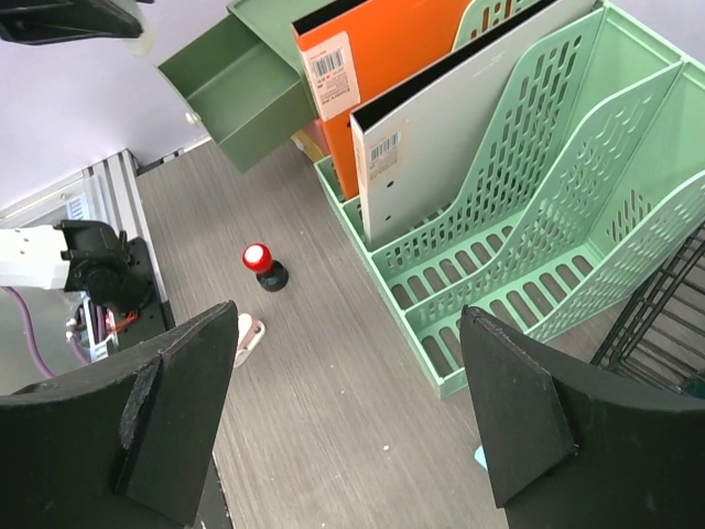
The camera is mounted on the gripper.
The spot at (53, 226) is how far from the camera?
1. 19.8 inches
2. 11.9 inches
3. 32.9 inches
1.
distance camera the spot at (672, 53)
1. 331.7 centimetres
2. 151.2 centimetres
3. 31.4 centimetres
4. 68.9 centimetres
3.
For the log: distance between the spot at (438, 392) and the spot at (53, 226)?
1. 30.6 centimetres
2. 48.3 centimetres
2.
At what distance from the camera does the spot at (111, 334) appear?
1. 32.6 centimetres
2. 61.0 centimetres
2.
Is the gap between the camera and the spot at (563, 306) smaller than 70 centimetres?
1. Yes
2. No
1.
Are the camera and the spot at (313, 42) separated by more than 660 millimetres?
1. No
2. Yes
1.
